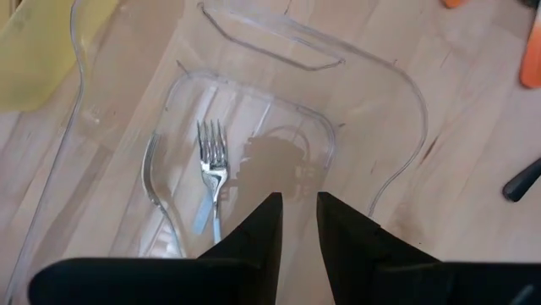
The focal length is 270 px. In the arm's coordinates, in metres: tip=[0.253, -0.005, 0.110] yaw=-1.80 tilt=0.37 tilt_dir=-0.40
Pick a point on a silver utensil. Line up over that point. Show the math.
Silver utensil: pixel (153, 142)
Going straight down, the gripper lands at: (276, 181)
Error right in the image ≈ -0.101 m
Error up in the image ≈ 0.032 m
Image right, in the arm's axes = (cos(yaw), sin(yaw)) = (cos(-1.80), sin(-1.80)) = (-0.227, -0.974)
Image up, in the arm's axes = (-sin(yaw), cos(yaw)) = (0.974, -0.227)
Move = error right × image right + error up × image up = -0.101 × (-0.227, -0.974) + 0.032 × (0.974, -0.227) = (0.054, 0.091) m
Goal = tip + move = (0.253, -0.005) + (0.054, 0.091) = (0.307, 0.086) m
Distance to move = √(0.054² + 0.091²) = 0.106 m
Already lined up (within 0.02 m)? 0.106 ≥ 0.02, so no
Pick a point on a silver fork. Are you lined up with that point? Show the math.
Silver fork: pixel (211, 138)
Going straight down, the gripper lands at: (276, 181)
Error right in the image ≈ -0.054 m
Error up in the image ≈ 0.036 m
Image right, in the arm's axes = (cos(yaw), sin(yaw)) = (cos(-1.80), sin(-1.80)) = (-0.227, -0.974)
Image up, in the arm's axes = (-sin(yaw), cos(yaw)) = (0.974, -0.227)
Move = error right × image right + error up × image up = -0.054 × (-0.227, -0.974) + 0.036 × (0.974, -0.227) = (0.047, 0.044) m
Goal = tip + move = (0.253, -0.005) + (0.047, 0.044) = (0.300, 0.039) m
Distance to move = √(0.047² + 0.044²) = 0.064 m
Lined up (within 0.02 m)? 0.064 ≥ 0.02, so no
